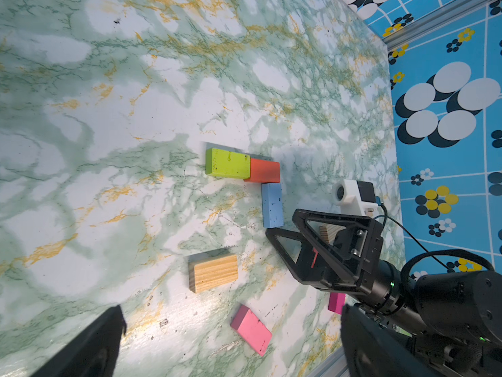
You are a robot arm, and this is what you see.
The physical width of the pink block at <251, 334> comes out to 3.1 cm.
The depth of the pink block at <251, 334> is 28.9 cm.
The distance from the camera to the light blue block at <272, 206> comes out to 32.8 cm.
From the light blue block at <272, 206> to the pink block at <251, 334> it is 15.9 cm.
